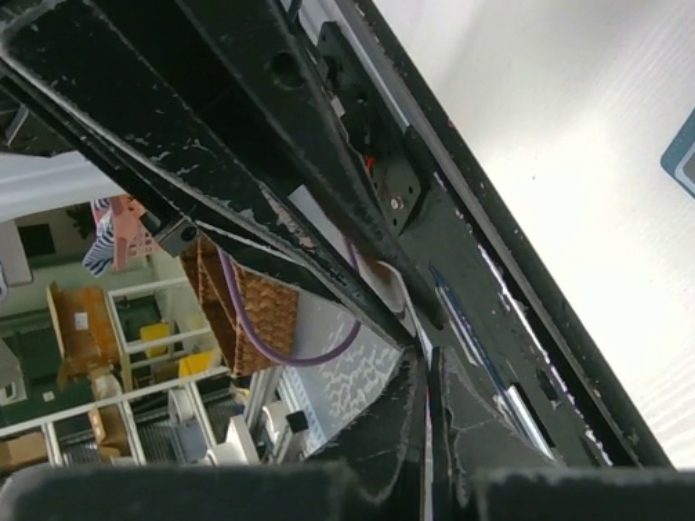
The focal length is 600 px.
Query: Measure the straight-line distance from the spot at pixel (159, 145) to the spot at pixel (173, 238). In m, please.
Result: The Euclidean distance from the spot at pixel (159, 145) to the spot at pixel (173, 238) measures 0.061 m.
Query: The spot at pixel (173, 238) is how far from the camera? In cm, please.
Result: Seen from the camera, the spot at pixel (173, 238) lies at a depth of 20.8 cm.
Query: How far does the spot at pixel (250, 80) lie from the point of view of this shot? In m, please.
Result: The spot at pixel (250, 80) sits 0.154 m from the camera.
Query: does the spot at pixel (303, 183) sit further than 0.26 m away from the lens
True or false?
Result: False.
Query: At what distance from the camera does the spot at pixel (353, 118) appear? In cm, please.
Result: From the lens, the spot at pixel (353, 118) is about 50.5 cm away.
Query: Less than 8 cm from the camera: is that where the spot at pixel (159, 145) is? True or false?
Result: False.
